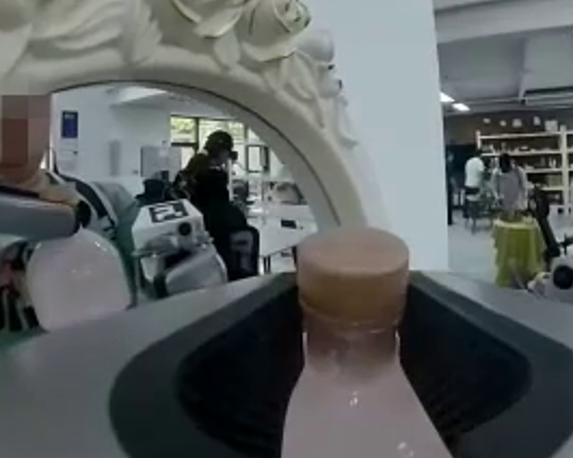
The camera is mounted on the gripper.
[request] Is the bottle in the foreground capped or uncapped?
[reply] Capped
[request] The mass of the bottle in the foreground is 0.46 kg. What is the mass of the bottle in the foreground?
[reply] The mass of the bottle in the foreground is 0.46 kg.
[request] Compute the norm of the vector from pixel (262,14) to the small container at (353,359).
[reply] about 162 mm
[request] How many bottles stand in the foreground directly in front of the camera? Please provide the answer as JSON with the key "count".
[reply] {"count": 1}
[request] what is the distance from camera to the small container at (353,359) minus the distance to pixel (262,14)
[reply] about -29 mm
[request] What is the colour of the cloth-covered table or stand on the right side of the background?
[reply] Yellow-green
